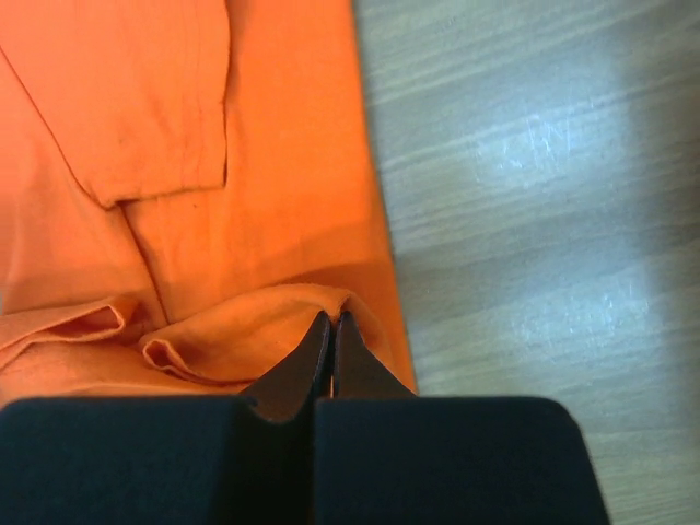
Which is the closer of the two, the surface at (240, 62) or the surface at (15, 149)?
surface at (240, 62)
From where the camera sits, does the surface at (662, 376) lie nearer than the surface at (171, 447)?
nope
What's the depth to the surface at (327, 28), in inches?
6.8
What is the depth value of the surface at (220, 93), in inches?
7.3
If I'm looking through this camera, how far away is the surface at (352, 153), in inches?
7.1
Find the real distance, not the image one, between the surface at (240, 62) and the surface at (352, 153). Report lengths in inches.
2.5
